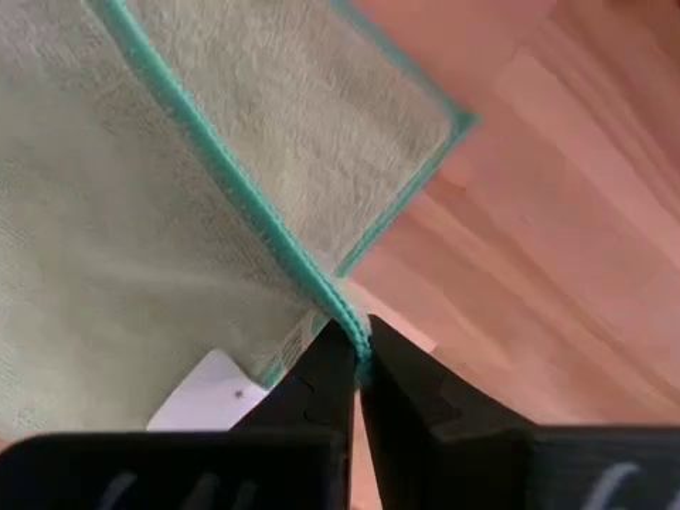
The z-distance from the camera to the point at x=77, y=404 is 18.6 centimeters.
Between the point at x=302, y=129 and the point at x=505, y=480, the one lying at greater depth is the point at x=302, y=129.
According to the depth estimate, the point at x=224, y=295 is 17.9 centimeters from the camera.
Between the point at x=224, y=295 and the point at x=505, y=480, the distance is 15.0 centimeters.
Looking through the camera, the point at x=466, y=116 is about 17.1 centimeters away.
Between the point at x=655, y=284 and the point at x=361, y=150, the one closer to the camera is the point at x=361, y=150.
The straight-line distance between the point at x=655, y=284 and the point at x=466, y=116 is 11.1 centimeters.
